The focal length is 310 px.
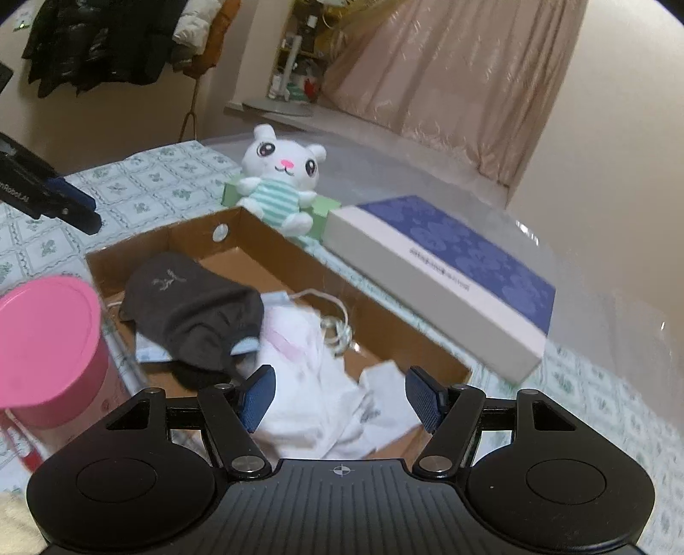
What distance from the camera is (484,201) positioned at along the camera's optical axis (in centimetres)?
108.8

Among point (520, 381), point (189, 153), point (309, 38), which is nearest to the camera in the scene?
point (520, 381)

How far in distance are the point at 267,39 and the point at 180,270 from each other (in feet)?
5.614

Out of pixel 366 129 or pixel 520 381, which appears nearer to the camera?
pixel 520 381

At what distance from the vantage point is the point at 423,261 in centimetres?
41.9

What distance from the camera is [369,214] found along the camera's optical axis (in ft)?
1.596

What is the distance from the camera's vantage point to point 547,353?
0.429 metres

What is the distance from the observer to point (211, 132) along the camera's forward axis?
152.0 centimetres

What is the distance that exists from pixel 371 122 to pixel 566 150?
1.343 meters

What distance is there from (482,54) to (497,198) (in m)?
0.994

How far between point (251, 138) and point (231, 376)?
80.7cm

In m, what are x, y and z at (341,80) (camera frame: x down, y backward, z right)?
(-1.445, -1.799, 0.004)

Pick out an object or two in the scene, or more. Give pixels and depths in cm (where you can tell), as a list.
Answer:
- large blue-and-white flat box (449,273): 41.3 cm
- brown cardboard box (240,222): 40.0 cm
- pink-lidded cup (47,342)
- white plush bunny (282,179): 43.4 cm
- light blue face mask (150,354): 24.3 cm
- dark grey cloth (193,299): 27.5 cm

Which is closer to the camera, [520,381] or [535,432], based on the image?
[535,432]

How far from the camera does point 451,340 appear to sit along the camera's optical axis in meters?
0.395

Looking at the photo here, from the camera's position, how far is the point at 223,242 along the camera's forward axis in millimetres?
399

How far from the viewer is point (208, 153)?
661 mm

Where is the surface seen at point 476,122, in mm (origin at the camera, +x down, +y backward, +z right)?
(-1018, -1564, 801)
